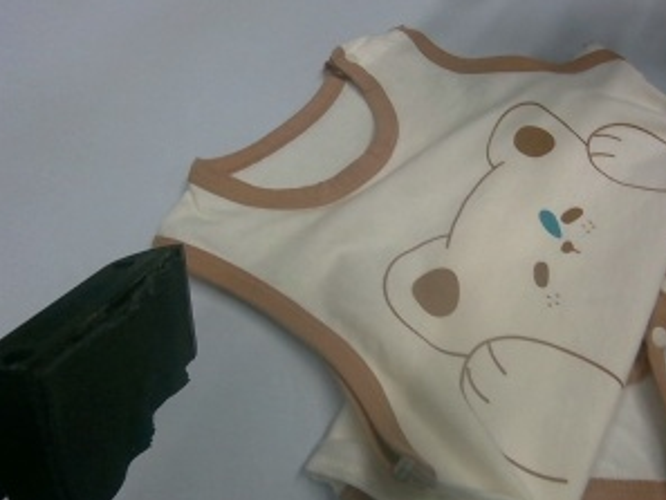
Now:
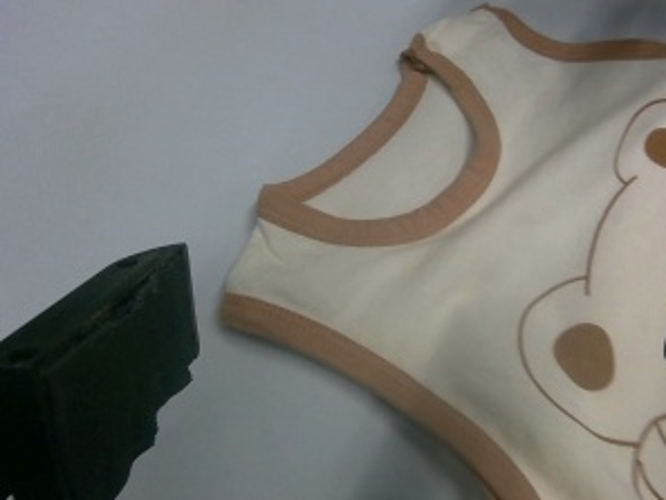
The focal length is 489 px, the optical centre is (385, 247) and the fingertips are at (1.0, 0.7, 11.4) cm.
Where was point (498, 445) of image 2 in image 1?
[358, 353]
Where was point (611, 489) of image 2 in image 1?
[440, 386]
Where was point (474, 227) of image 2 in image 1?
[364, 196]
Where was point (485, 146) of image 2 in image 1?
[384, 137]
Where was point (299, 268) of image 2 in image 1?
[218, 221]
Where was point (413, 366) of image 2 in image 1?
[300, 296]
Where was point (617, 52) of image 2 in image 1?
[502, 66]
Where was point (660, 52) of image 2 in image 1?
[535, 67]
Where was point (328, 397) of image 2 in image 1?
[230, 317]
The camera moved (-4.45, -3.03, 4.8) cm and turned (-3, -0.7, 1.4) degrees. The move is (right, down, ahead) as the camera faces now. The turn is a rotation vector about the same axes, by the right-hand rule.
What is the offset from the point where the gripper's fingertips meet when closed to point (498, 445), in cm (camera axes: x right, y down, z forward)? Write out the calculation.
Match in image 1: (358, 353)
Lens distortion: small
Without the rotation = (358, 353) rotated by (3, 0.7, -1.4) degrees = (366, 327)
Parallax in x = 366 − 498 = -132 px
Pixels from centre = 366 − 385 = -19 px
Depth = (focal length × move right − pixels from centre × move ahead) ÷ parallax = (489 × (-4.45) − (-19) × 4.8) ÷ (-132) = (-2176.05 − (-91.2)) ÷ (-132) = -2084.85 ÷ (-132) = 15.8 cm
Right of the camera = (x − centre x) × depth ÷ focal length = (498 − 385) × 15.8 ÷ 489 = 3.7 cm
Down from the camera = (y − centre y) × depth ÷ focal length = (445 − 247) × 15.8 ÷ 489 = 6.4 cm
Offset = (right, down, depth) − fingertips = (3.7, 6.4, 15.8) − (1.0, 0.7, 11.4) = (2.7, 5.7, 4.4) cm
If I closed now, would that point be between the fingertips? no
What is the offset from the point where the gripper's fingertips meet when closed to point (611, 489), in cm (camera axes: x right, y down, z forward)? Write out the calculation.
Match in image 1: (440, 386)
Lens distortion: small
Without the rotation = (440, 386) rotated by (3, 0.7, -1.4) degrees = (448, 357)
Parallax in x = 448 − 611 = -163 px
Pixels from centre = 448 − 385 = 63 px
Depth = (focal length × move right − pixels from centre × move ahead) ÷ parallax = (489 × (-4.45) − 63 × 4.8) ÷ (-163) = (-2176.05 − 302.4) ÷ (-163) = -2478.45 ÷ (-163) = 15.2 cm
Right of the camera = (x − centre x) × depth ÷ focal length = (611 − 385) × 15.2 ÷ 489 = 7.0 cm
Down from the camera = (y − centre y) × depth ÷ focal length = (489 − 247) × 15.2 ÷ 489 = 7.5 cm
Offset = (right, down, depth) − fingertips = (7.0, 7.5, 15.2) − (1.0, 0.7, 11.4) = (6.0, 6.8, 3.8) cm
If I closed now, would that point be between the fingertips? no
